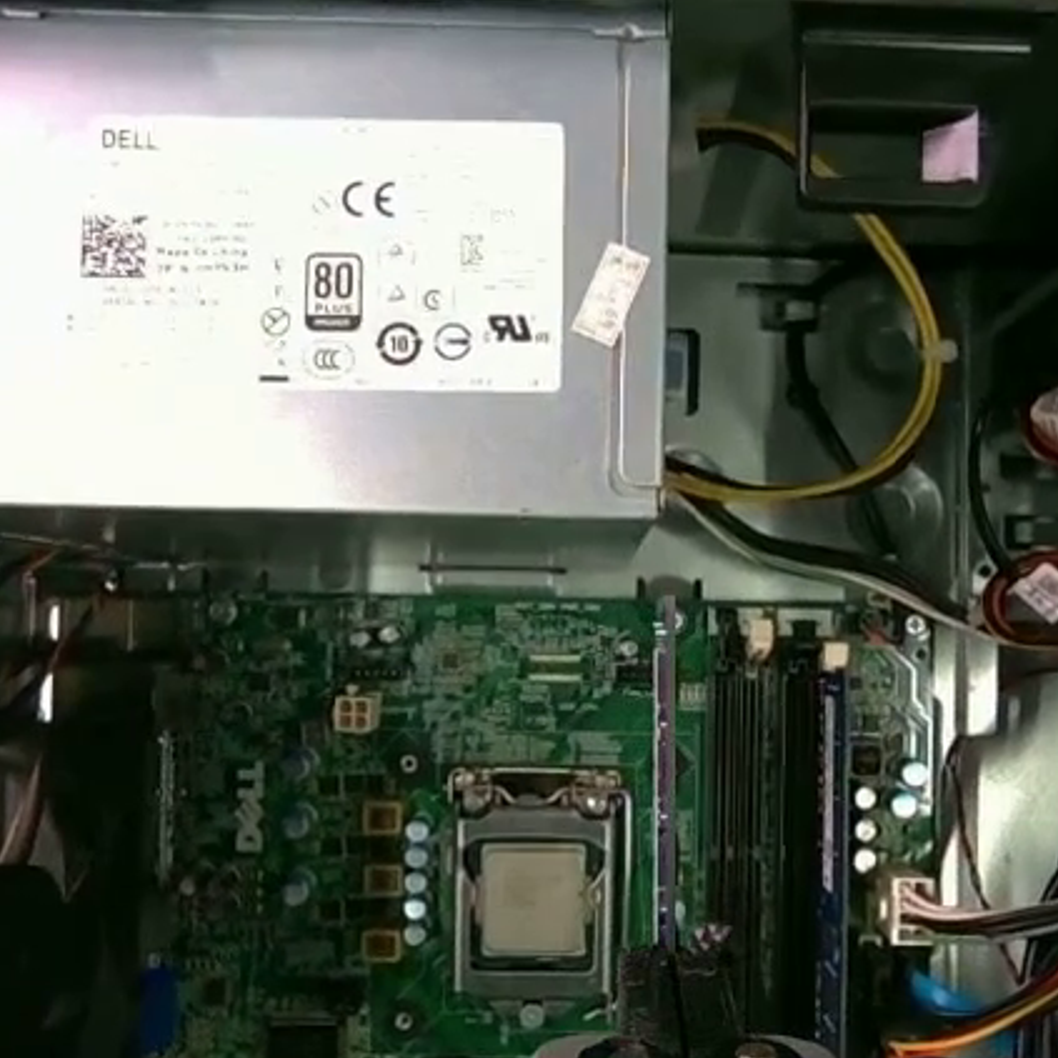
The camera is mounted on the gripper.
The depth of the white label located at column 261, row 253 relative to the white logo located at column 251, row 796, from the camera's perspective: closer.
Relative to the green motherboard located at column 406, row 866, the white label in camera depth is closer.
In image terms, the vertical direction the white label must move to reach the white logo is down.
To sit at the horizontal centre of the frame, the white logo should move right.
